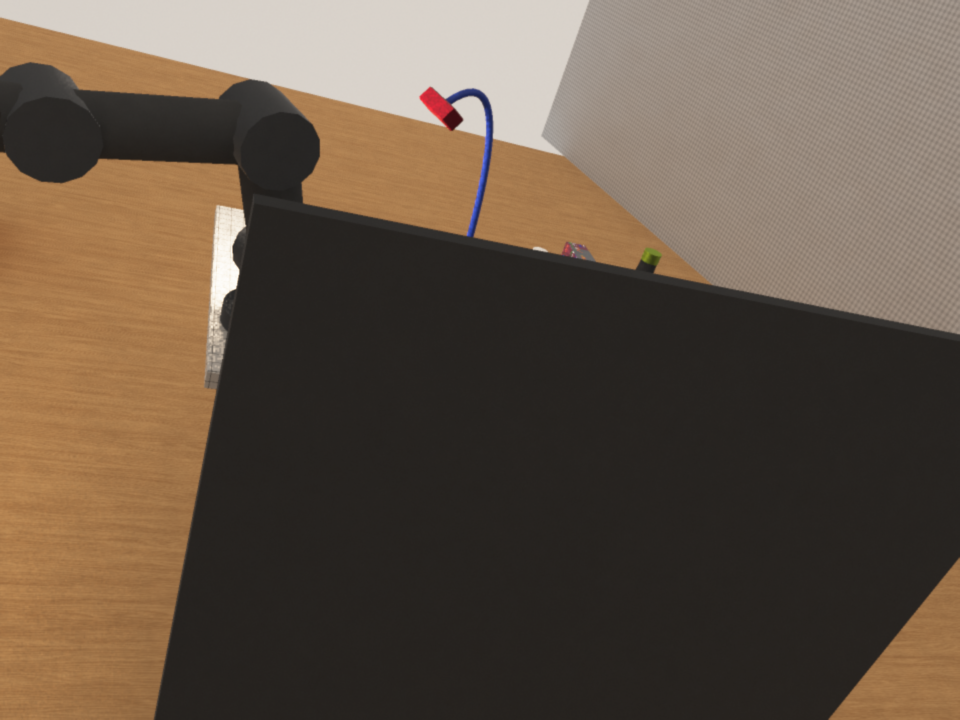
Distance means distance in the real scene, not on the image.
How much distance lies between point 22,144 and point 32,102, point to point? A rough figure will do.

It comes to 5cm.

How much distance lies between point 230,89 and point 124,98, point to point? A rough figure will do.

It comes to 14cm.

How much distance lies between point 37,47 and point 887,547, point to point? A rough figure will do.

It comes to 506cm.

